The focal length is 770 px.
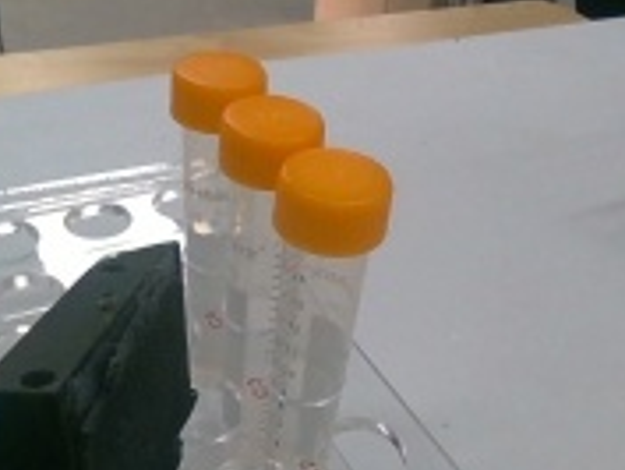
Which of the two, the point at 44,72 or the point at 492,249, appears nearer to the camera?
the point at 492,249

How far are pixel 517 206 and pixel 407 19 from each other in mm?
315

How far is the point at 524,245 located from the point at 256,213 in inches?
8.50

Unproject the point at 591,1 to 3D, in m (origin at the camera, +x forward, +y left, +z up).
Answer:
(1.494, -0.545, 0.454)

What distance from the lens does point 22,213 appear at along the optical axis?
0.20 meters

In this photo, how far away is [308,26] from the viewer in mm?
599

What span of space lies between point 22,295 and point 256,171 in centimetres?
7.2

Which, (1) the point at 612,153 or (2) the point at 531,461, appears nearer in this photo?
(2) the point at 531,461

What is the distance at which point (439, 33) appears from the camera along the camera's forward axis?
2.020 feet

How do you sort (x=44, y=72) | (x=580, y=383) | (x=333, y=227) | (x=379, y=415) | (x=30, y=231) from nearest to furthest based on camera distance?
1. (x=333, y=227)
2. (x=379, y=415)
3. (x=30, y=231)
4. (x=580, y=383)
5. (x=44, y=72)

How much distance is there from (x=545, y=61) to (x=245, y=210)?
431mm

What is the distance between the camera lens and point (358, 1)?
2.11m

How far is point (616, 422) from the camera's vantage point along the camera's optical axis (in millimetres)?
261

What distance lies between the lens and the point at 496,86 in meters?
0.49

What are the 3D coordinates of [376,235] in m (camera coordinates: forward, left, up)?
(0.137, -0.012, 0.000)

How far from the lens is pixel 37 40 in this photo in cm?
214.5

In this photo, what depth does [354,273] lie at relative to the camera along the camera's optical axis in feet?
0.47

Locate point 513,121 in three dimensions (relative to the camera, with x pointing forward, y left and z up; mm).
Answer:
(449, -119, 66)

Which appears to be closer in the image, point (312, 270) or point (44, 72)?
point (312, 270)

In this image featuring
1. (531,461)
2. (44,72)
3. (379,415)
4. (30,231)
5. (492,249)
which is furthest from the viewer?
(44,72)

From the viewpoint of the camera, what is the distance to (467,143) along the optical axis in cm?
42.2

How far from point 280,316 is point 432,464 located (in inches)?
1.70
